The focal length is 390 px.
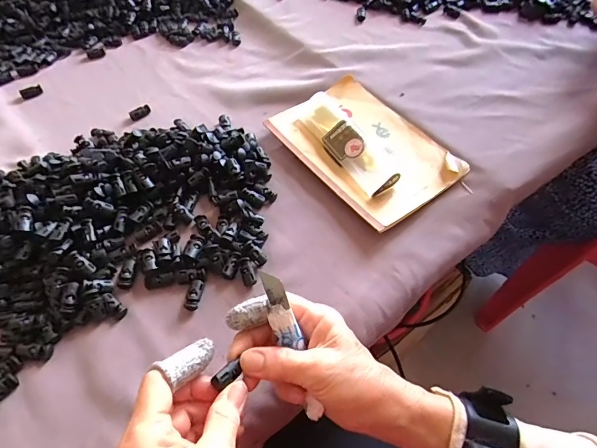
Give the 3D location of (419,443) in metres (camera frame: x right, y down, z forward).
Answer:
(0.083, 0.150, 0.267)

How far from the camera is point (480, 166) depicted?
44.8 cm

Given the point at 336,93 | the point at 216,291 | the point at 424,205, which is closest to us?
the point at 216,291

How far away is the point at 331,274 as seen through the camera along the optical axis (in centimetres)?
38.7

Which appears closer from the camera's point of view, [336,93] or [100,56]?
[336,93]

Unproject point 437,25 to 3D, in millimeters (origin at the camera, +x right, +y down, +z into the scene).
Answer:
(216, -308, 607)

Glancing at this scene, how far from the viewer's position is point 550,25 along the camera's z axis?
2.068 feet

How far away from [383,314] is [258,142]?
0.260 m

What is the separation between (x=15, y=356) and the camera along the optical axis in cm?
32.7

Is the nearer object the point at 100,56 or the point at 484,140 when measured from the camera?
the point at 484,140

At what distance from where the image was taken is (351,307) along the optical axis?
1.205 feet

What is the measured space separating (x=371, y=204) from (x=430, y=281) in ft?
0.330

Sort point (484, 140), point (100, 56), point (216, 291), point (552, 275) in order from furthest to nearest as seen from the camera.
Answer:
point (552, 275) → point (100, 56) → point (484, 140) → point (216, 291)

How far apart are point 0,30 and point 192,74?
11.97 inches

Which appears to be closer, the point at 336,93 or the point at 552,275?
the point at 336,93

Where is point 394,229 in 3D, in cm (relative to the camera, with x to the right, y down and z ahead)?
(10.1, 0.6, 40.9)

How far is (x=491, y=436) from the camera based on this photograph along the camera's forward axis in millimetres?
265

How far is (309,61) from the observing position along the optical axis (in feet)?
1.858

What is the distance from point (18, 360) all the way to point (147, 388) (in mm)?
178

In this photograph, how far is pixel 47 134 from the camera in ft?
1.605

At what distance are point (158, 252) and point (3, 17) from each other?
1.691 feet

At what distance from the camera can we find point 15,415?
1.019 feet

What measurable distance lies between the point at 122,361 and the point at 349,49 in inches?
19.18
